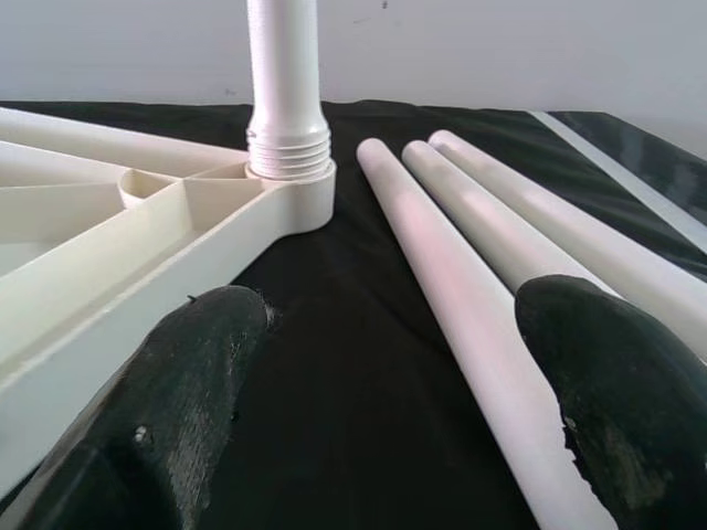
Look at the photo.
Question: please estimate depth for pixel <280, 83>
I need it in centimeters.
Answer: Approx. 24.3 cm.

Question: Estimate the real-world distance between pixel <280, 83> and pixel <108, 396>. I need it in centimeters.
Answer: Approx. 21.6 cm.

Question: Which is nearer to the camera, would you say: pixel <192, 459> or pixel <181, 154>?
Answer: Pixel <192, 459>.

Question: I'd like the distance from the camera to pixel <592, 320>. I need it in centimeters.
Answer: Approx. 7.7 cm.

